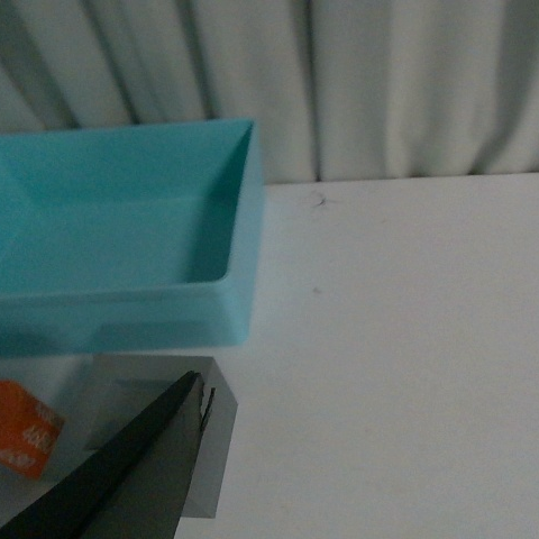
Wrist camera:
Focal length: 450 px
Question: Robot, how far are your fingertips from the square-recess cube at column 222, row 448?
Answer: 29.2 centimetres.

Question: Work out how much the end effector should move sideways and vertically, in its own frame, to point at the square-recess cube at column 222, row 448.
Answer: Left 9.3 centimetres, then down 22.6 centimetres.

